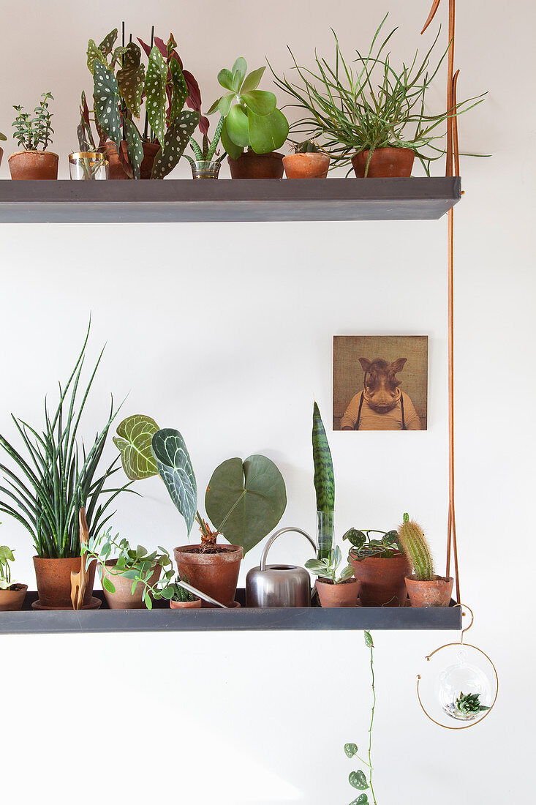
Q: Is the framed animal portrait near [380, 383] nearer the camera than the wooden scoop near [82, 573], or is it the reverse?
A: wooden scoop
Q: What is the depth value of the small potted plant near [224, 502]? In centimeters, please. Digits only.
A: 205
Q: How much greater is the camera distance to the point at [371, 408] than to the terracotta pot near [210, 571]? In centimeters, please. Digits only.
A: 29
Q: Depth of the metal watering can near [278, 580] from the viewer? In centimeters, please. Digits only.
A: 188
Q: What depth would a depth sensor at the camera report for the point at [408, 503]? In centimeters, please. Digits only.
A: 217
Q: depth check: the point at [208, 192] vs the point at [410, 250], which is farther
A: point at [410, 250]
